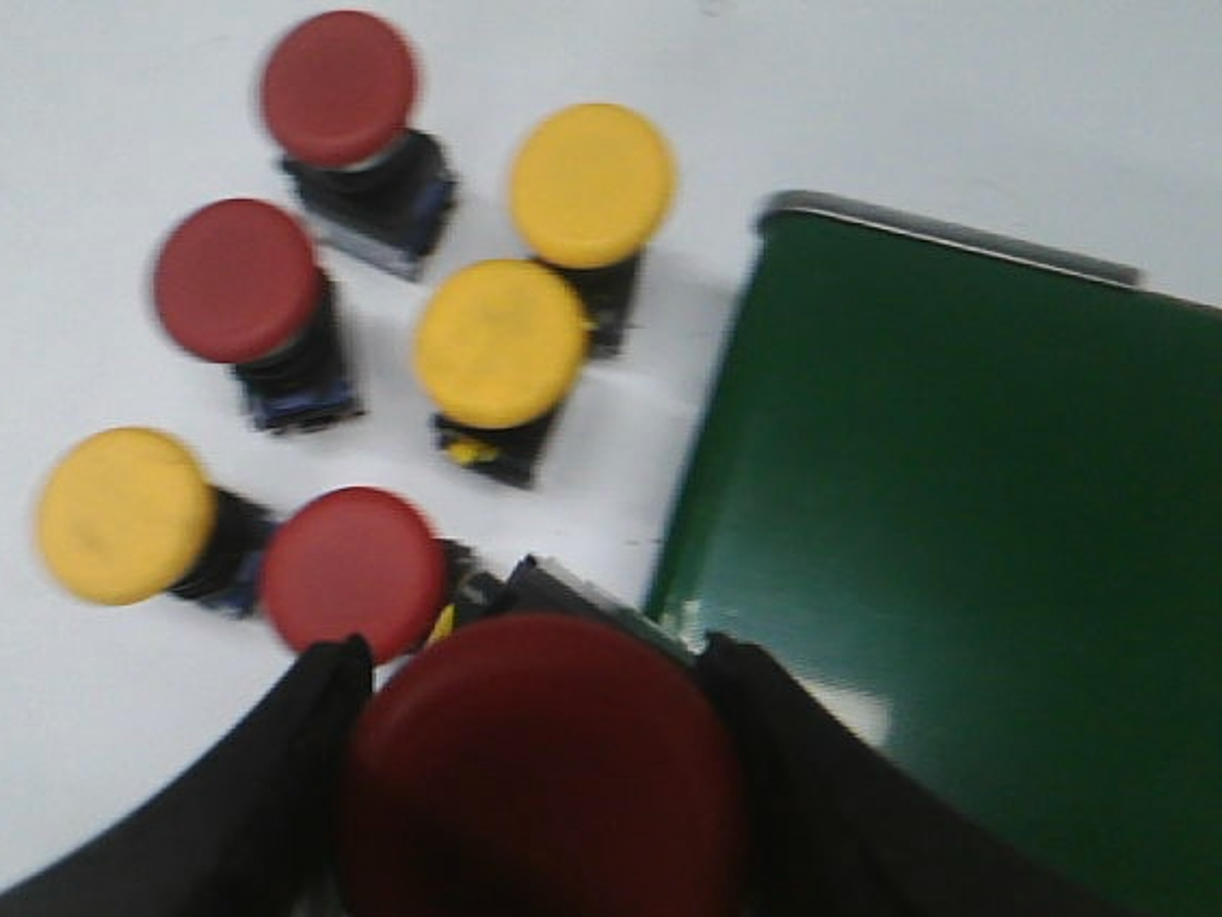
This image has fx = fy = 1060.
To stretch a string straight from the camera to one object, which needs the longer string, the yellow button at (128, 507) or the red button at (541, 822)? the yellow button
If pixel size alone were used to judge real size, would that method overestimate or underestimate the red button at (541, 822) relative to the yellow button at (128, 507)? overestimate
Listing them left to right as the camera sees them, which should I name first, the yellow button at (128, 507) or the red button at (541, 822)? the yellow button
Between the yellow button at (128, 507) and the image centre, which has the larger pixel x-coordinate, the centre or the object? the centre
